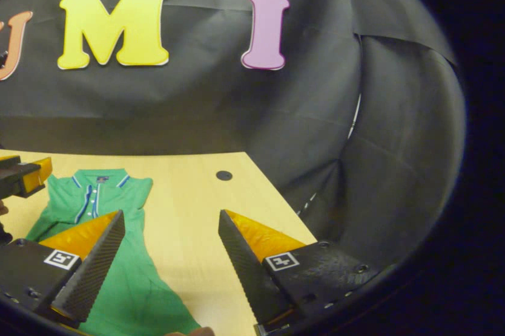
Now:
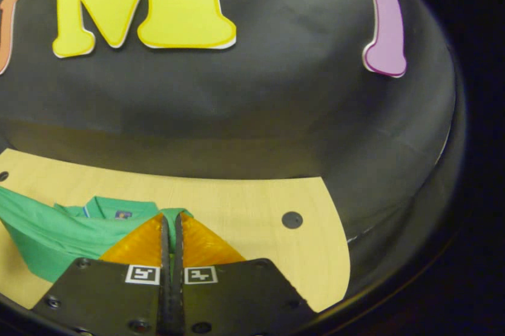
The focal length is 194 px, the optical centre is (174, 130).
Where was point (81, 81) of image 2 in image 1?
[77, 84]
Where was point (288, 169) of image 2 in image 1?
[215, 141]
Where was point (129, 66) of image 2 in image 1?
[109, 75]
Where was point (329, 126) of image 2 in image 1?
[234, 105]
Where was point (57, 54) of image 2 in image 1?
[60, 66]
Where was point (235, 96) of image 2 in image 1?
[169, 90]
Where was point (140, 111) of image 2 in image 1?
[114, 102]
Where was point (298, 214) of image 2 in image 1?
[228, 172]
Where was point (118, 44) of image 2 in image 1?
[104, 62]
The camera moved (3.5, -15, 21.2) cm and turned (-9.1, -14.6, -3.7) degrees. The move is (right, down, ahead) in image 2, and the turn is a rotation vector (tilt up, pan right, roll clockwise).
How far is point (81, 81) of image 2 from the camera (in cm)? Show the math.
In image 1: (77, 84)
Lens distortion: too large to triangulate
Depth ≈ 33.3 cm
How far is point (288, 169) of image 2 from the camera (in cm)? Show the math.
In image 1: (215, 141)
Lens distortion: too large to triangulate
Depth ≈ 40.0 cm
